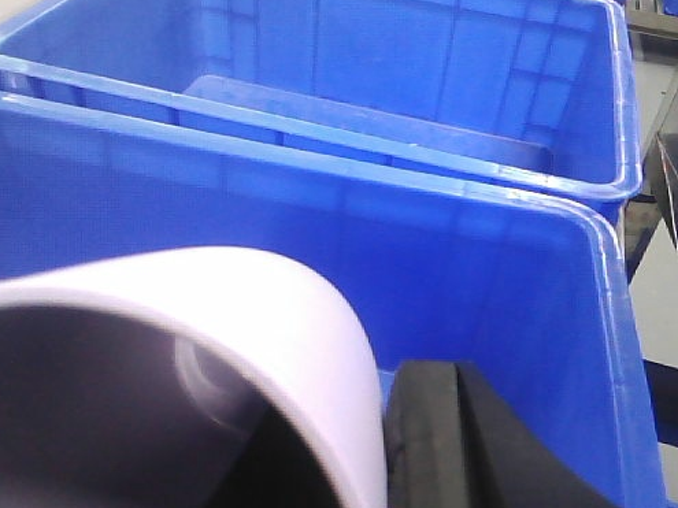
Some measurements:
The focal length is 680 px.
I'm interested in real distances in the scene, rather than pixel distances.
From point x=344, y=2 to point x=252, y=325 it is 62.6 cm.
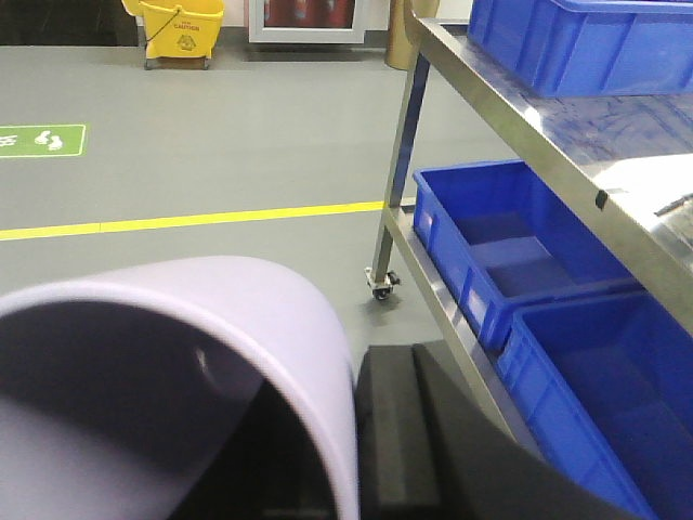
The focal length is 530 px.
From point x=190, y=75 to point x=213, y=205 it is 128.1 cm.
